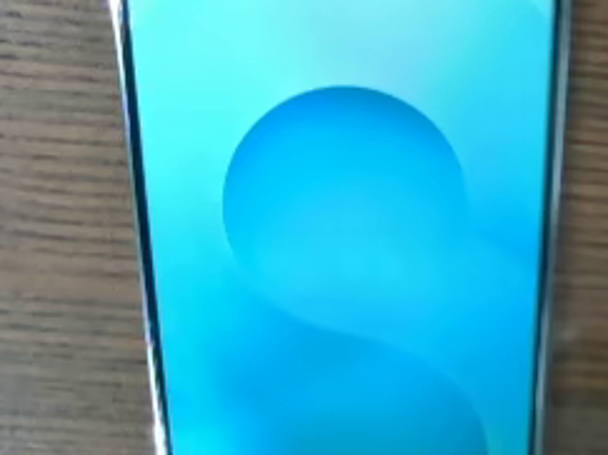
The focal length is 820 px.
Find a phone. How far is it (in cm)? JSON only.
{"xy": [339, 38], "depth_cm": 12.9}
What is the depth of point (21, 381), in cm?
15.2
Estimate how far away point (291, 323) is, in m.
0.14
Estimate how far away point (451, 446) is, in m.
0.15
